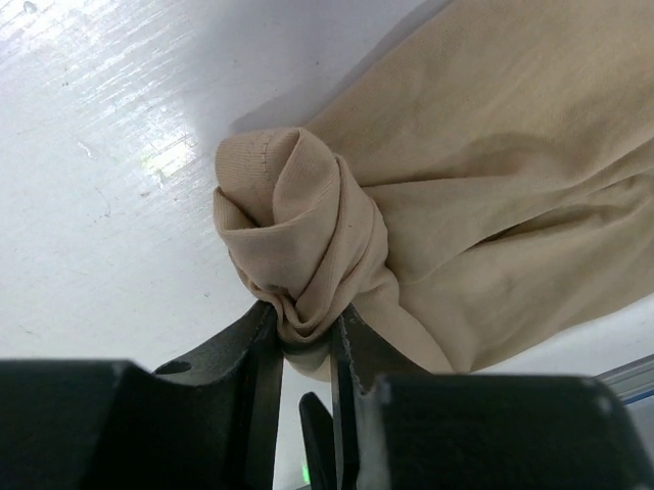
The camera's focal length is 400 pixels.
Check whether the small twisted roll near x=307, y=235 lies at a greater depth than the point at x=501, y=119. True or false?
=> false
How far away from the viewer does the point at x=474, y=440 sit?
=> It's roughly 1.2 inches from the lens.
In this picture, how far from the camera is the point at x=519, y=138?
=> Depth: 5.6 inches.
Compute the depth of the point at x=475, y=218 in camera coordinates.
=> Depth: 6.3 inches.
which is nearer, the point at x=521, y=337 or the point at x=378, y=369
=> The point at x=378, y=369 is nearer.
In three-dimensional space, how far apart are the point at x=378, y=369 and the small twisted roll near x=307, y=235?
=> Straight line: 2.0 inches.
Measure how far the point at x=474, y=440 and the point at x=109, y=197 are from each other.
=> Just about 5.5 inches.
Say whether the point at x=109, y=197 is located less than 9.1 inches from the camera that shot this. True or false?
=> true
